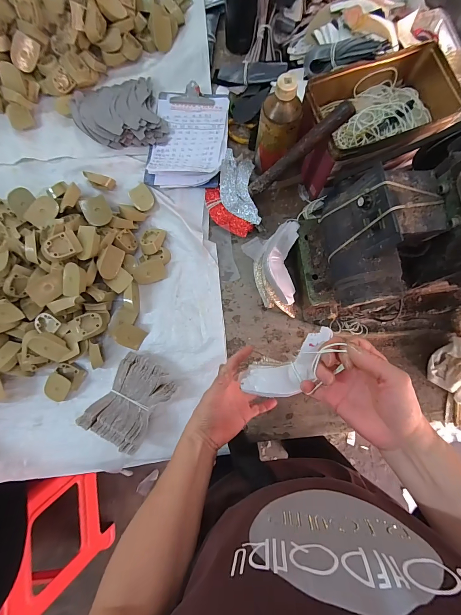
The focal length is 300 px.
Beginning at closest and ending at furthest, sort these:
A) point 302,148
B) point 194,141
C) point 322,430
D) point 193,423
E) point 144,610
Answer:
point 144,610 < point 193,423 < point 302,148 < point 322,430 < point 194,141

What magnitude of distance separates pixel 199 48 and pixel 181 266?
484 mm

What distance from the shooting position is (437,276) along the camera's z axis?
0.42 meters

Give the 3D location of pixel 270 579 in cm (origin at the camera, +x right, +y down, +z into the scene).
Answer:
(2.5, 17.1, 18.6)

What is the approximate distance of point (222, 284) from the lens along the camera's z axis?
56.4cm

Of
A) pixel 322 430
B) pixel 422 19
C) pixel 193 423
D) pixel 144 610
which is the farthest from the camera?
pixel 422 19

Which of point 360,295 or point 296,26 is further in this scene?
point 296,26

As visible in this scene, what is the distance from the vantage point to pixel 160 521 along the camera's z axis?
0.31 metres

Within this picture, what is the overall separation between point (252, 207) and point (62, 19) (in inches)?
20.95

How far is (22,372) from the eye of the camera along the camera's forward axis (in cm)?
51.4

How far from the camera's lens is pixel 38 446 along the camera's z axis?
0.53 meters

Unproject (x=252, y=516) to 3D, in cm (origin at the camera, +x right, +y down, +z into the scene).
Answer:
(2.0, 18.7, 26.5)

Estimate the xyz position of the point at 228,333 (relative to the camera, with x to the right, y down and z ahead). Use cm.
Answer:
(-0.3, 4.8, 55.0)

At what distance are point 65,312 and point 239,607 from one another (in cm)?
46.2

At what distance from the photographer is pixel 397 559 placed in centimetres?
20.6

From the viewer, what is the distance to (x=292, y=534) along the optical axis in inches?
9.01

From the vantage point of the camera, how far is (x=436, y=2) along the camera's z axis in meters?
1.50

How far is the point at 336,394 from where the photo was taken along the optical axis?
334 millimetres

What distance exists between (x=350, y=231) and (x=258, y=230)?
0.19 meters

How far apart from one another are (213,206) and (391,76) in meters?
0.38

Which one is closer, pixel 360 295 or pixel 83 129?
pixel 360 295

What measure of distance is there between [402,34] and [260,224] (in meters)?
0.49

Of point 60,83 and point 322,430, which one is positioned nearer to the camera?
point 322,430
